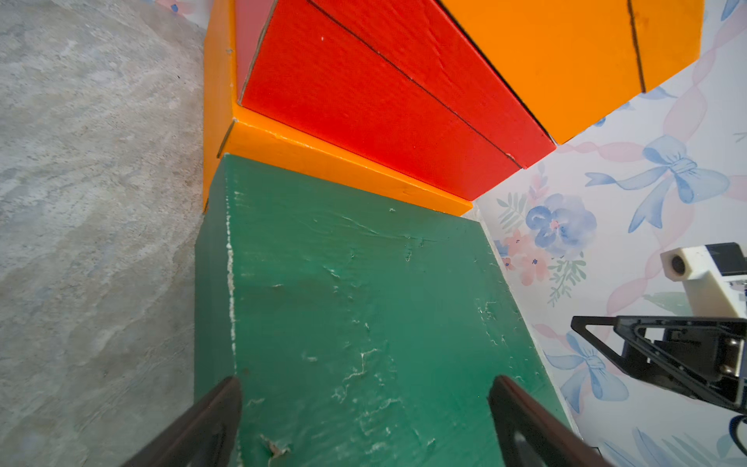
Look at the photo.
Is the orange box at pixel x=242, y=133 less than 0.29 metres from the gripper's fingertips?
Yes
